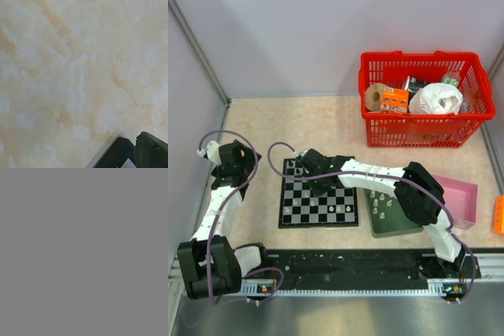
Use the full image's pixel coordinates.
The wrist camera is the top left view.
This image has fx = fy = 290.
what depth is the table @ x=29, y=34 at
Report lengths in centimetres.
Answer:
26.3
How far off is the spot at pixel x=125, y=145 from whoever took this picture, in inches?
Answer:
11.6
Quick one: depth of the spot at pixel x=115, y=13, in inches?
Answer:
12.3
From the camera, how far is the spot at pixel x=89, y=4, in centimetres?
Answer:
29.7
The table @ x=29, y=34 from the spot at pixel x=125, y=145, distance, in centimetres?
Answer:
14.3
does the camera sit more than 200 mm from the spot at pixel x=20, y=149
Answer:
yes
